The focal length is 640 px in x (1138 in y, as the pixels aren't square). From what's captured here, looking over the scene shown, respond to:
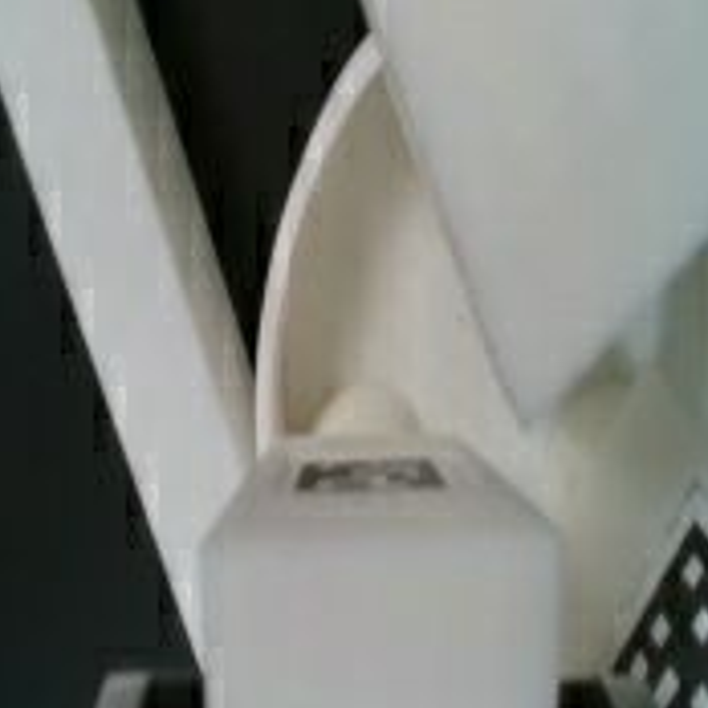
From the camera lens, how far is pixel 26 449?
6.30 inches

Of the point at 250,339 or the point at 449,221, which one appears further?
the point at 250,339

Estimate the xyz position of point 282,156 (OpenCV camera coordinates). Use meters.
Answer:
(-0.017, -0.026, 0.151)

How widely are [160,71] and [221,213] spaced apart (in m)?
0.023

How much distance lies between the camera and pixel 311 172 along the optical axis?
0.401 feet

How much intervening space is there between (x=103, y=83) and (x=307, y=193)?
0.039 meters

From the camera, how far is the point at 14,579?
6.49 inches

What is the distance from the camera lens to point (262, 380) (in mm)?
126

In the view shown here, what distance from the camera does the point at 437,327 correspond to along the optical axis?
14.6 centimetres

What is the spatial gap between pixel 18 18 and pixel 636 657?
124 millimetres

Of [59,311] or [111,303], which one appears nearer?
[111,303]

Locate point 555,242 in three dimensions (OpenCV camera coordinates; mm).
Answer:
(19, -6, 62)

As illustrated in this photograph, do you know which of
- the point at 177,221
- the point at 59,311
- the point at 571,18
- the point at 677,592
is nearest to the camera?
the point at 571,18

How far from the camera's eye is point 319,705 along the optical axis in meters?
0.058

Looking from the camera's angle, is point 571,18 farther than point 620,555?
No

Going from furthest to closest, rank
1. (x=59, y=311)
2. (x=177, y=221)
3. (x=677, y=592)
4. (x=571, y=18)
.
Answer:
(x=59, y=311), (x=177, y=221), (x=677, y=592), (x=571, y=18)

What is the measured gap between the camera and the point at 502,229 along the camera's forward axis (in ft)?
0.202

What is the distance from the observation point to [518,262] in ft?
0.204

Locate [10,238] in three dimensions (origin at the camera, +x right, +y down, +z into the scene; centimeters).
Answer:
(-8.3, -1.6, 15.3)

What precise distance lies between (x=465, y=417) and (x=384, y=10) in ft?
0.316

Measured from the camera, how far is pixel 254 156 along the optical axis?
150 millimetres

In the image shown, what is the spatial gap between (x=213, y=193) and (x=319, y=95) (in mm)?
28
